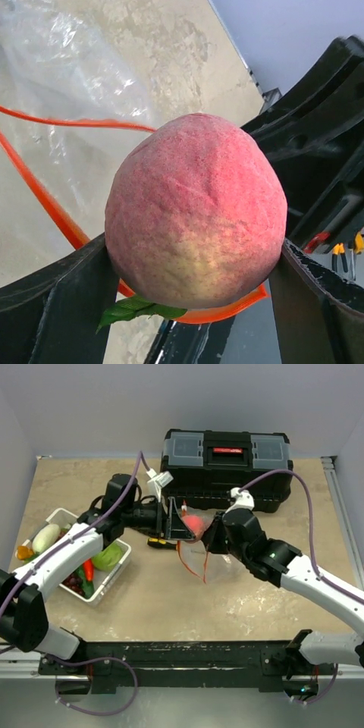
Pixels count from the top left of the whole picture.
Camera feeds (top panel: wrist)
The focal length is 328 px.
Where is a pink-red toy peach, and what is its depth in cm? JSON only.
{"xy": [196, 208], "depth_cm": 9.9}
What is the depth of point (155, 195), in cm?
10.1
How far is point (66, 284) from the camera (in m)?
0.09
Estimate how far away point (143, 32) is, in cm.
46.1
